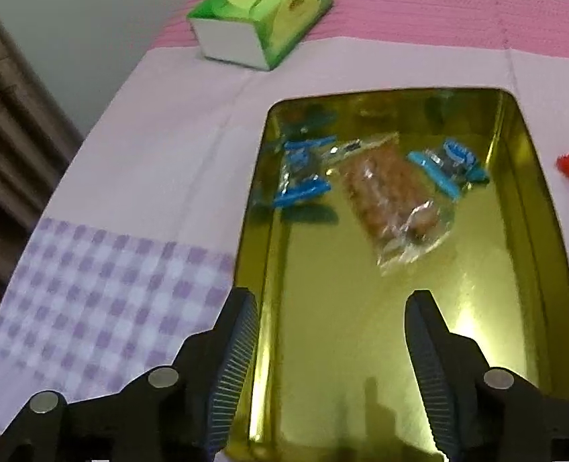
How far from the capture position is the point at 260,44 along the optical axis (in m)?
0.357

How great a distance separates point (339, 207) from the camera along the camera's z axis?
283 millimetres

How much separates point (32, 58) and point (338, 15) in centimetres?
74.2

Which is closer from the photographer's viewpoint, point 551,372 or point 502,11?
point 551,372

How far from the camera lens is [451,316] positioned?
0.749 feet

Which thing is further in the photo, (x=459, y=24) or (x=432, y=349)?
(x=459, y=24)

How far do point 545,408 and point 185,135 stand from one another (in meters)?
0.351

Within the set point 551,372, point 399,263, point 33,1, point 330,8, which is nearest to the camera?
point 551,372

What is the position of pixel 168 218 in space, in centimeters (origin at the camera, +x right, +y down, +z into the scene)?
(-9.1, -0.9, 31.6)

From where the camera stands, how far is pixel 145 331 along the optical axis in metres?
0.272

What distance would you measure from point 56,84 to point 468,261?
0.944 meters

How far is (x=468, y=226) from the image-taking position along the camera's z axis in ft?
0.832

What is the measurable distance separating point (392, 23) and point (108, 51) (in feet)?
1.836

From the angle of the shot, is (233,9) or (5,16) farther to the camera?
(5,16)

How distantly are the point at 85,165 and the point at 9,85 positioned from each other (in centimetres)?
61.3

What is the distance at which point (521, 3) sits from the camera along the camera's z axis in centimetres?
35.8

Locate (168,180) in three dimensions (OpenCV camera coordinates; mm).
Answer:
(-98, -41, 338)

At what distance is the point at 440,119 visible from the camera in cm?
27.8

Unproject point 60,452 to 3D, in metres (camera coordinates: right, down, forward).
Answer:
(-0.042, 0.042, 0.060)

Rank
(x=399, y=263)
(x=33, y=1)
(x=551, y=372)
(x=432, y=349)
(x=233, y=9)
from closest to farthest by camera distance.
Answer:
(x=432, y=349) < (x=551, y=372) < (x=399, y=263) < (x=233, y=9) < (x=33, y=1)

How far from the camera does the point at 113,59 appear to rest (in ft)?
2.312

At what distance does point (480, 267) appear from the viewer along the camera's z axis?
0.779 ft

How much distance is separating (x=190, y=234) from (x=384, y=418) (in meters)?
0.187
